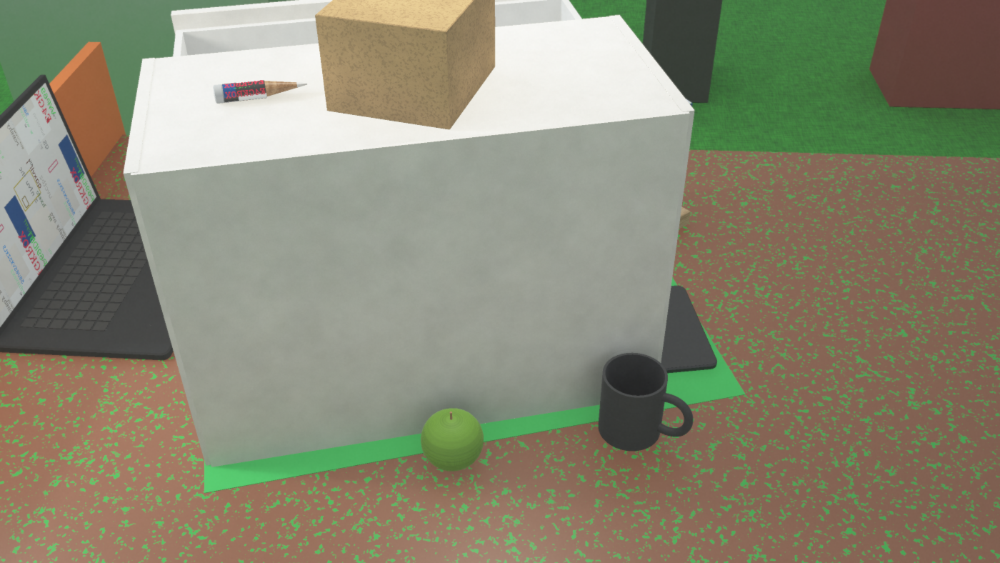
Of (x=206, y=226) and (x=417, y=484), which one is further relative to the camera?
(x=417, y=484)

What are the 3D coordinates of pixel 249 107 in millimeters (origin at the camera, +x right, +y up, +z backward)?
(-242, 168, -938)

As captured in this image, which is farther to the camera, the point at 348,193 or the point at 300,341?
the point at 300,341

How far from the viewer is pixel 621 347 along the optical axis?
109.6 cm

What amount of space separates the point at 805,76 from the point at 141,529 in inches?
114.93

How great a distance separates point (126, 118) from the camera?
7.877ft

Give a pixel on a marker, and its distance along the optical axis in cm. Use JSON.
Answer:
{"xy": [251, 90], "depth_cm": 93.8}

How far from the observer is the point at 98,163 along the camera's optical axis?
1577 mm

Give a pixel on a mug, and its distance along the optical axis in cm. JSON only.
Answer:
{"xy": [636, 413], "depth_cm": 105.2}

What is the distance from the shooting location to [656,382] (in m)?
1.09

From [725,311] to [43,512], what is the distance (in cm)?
84.5

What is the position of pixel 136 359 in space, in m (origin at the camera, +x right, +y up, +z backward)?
(-0.453, -0.097, -1.210)

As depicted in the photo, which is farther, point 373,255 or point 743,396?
point 743,396

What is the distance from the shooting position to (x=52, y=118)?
1368 mm

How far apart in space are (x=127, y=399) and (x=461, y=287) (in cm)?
45.5

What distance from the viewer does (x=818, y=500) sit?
103.4 cm

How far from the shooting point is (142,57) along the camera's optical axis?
229.7 cm

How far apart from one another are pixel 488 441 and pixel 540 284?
206 mm

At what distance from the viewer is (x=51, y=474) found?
106.7 cm
